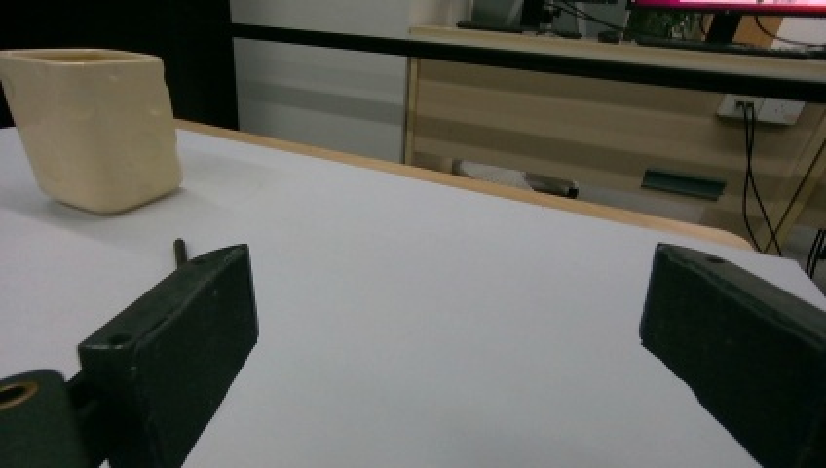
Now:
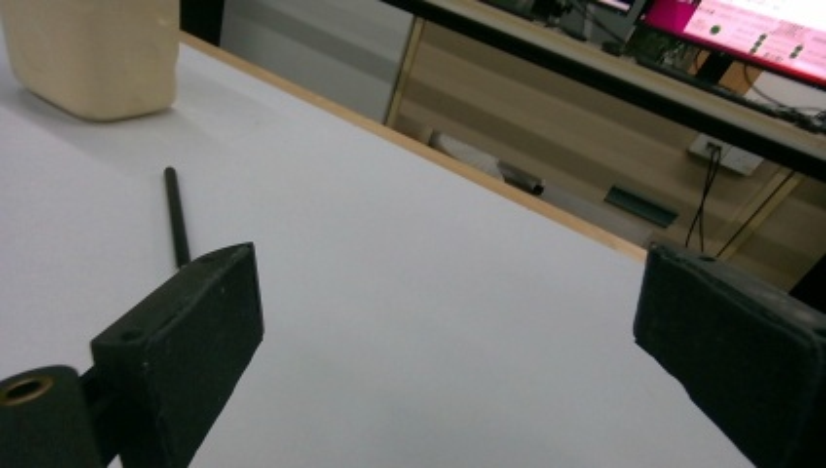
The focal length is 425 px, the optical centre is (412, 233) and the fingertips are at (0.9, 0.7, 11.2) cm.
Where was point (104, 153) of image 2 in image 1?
[120, 239]
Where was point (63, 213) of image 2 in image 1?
[83, 299]
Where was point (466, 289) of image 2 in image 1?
[484, 296]
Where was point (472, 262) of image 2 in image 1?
[488, 269]
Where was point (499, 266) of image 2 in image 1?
[519, 267]
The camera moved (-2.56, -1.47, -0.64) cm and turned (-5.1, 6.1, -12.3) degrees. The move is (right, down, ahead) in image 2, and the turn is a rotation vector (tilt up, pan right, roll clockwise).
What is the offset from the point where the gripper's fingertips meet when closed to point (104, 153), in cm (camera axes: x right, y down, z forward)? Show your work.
In image 1: (120, 239)
Lens distortion: small
Without the rotation = (120, 239) rotated by (5.1, -6.1, 12.3) degrees = (55, 127)
Shift in x = 55 − 104 = -49 px
Pixels from centre = 55 − 412 = -357 px
Depth = (focal length × move right − pixels from centre × move ahead) / shift = (425 × (-2.56) − (-357) × (-0.64)) / (-49) = (-1088 − 228.48) / (-49) = -1316.48 / (-49) = 26.9 cm
Right of the camera ≈ -19.7 cm
Down from the camera ≈ -5.2 cm
Offset = (right, down, depth) − fingertips = (-19.7, -5.2, 26.9) − (0.9, 0.7, 11.2) = (-20.6, -5.9, 15.7) cm
Would closing now pinch that exact spot? no
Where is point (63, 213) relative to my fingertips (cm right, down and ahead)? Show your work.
In image 1: (83, 299)
Lens distortion: small
Without the rotation = (83, 299) rotated by (5.1, -6.1, 12.3) degrees = (2, 182)
Shift in x = 2 − 63 = -61 px
Pixels from centre = 2 − 412 = -410 px
Depth = (focal length × move right − pixels from centre × move ahead) / shift = (425 × (-2.56) − (-410) × (-0.64)) / (-61) = (-1088 − 262.4) / (-61) = -1350.4 / (-61) = 22.1 cm
Right of the camera ≈ -18.4 cm
Down from the camera ≈ -1.1 cm
Offset = (right, down, depth) − fingertips = (-18.4, -1.1, 22.1) − (0.9, 0.7, 11.2) = (-19.3, -1.8, 10.9) cm
Would closing now pinch that exact spot? no
